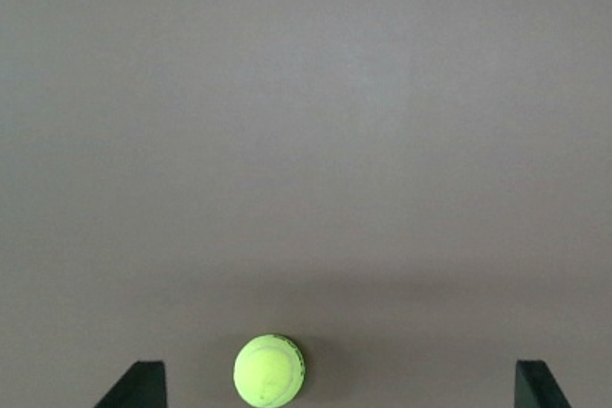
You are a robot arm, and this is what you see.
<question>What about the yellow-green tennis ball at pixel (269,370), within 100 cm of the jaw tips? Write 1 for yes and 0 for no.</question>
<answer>1</answer>
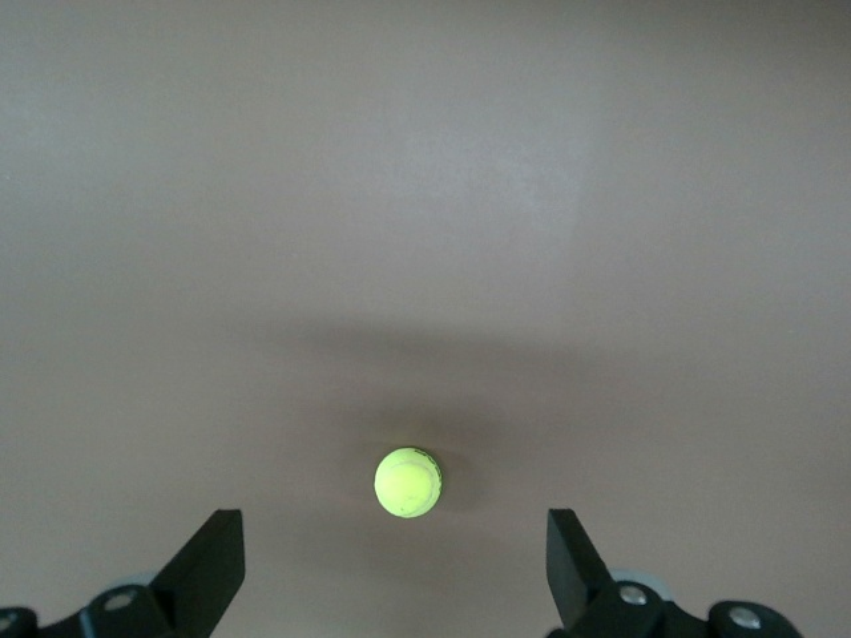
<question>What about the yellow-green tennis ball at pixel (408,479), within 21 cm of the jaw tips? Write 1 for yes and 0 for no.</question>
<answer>0</answer>
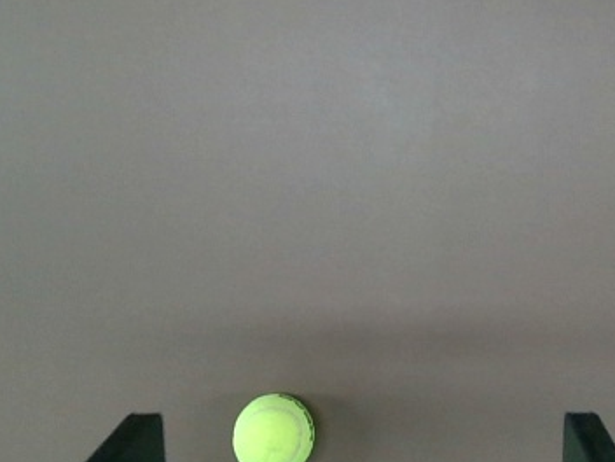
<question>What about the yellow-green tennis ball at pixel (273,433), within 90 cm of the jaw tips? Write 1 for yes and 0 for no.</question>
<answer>1</answer>
